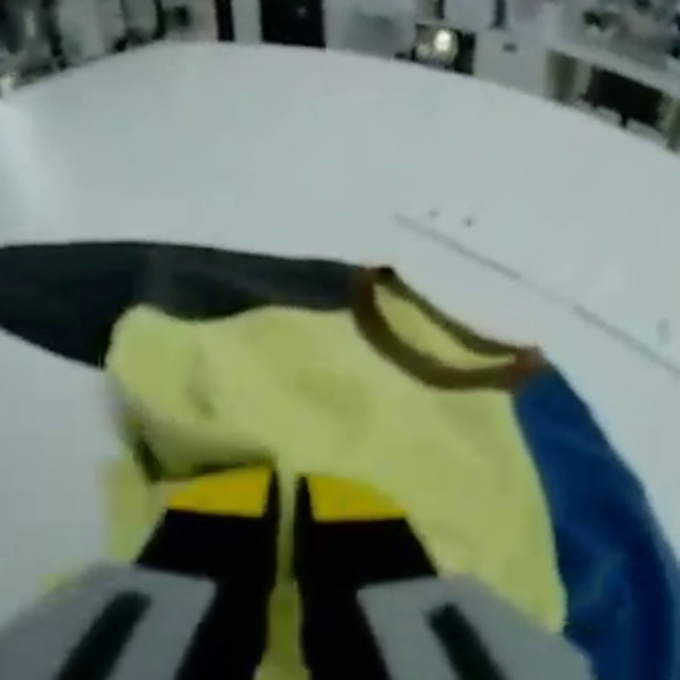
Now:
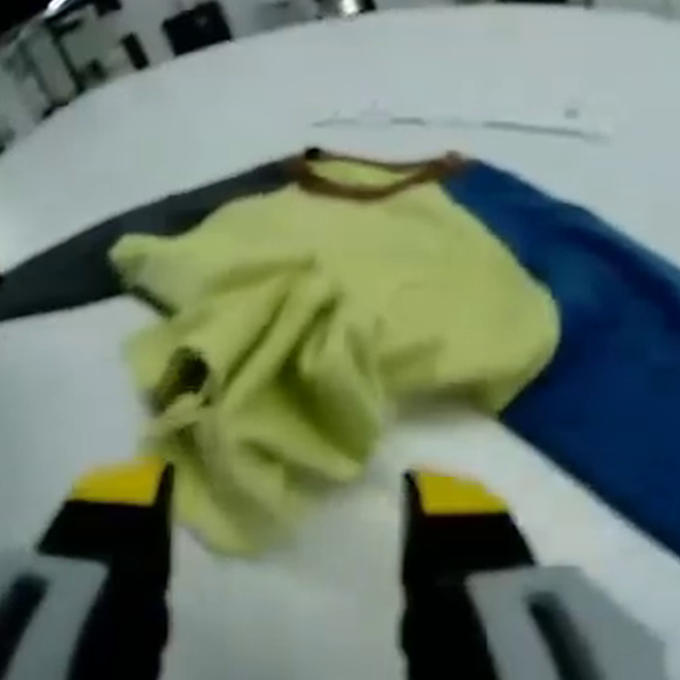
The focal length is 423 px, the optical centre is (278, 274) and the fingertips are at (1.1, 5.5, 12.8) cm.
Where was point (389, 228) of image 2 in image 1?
[435, 432]
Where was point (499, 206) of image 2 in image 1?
[559, 447]
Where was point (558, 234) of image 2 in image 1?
[601, 510]
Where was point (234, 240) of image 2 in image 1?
[259, 366]
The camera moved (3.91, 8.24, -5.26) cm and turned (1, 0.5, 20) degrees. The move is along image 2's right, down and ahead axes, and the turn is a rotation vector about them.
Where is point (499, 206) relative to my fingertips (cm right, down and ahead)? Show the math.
Same point in image 1: (559, 447)
Lens distortion: too large to triangulate
Depth by eye ~ 23.0 cm
Right of the camera ~ 13.4 cm
Down from the camera ~ -4.2 cm
Offset = (right, down, depth) - fingertips = (13.4, -4.2, 23.0) - (1.1, 5.5, 12.8) = (12.3, -9.7, 10.2) cm
Is that point where the fingertips would close? no
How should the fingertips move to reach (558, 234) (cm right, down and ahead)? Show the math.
Same point in image 1: (601, 510)
Lens distortion: too large to triangulate
Depth by eye ~ 19.7 cm
Right of the camera ~ 15.5 cm
Down from the camera ~ -2.2 cm
Offset = (right, down, depth) - fingertips = (15.5, -2.2, 19.7) - (1.1, 5.5, 12.8) = (14.4, -7.7, 6.9) cm
Is that point where the fingertips would close? no
